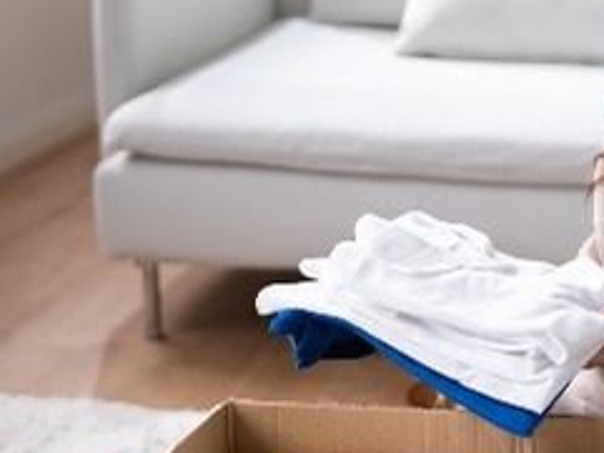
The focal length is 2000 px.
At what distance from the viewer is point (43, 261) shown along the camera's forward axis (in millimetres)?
3614

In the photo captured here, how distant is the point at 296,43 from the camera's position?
3.40 m

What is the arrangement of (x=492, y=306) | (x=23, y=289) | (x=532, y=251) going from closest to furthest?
(x=492, y=306) → (x=532, y=251) → (x=23, y=289)

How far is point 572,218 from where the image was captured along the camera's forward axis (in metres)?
2.88

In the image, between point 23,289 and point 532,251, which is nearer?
point 532,251

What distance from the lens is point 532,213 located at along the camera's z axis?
2898mm

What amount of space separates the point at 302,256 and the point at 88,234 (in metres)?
0.89

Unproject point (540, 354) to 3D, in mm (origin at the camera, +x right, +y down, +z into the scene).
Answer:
(203, 109, 1698)

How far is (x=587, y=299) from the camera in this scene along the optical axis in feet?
5.74

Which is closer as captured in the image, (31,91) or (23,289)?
(23,289)

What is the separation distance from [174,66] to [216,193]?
31cm

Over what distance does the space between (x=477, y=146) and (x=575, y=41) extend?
1.37 ft

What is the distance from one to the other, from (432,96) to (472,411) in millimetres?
1305

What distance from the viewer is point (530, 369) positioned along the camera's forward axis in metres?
1.69

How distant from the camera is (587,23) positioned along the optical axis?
3.20m

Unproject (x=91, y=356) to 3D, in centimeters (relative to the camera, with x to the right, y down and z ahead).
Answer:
(-32, 20, 309)

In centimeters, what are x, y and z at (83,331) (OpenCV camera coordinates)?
(-34, 17, 321)

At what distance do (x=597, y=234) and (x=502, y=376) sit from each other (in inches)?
15.1

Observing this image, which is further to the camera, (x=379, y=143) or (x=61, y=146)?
(x=61, y=146)

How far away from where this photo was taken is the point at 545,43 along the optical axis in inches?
127

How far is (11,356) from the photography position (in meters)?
3.10

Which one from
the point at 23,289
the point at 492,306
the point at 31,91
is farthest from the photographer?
the point at 31,91

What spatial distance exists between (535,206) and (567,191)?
0.17 ft
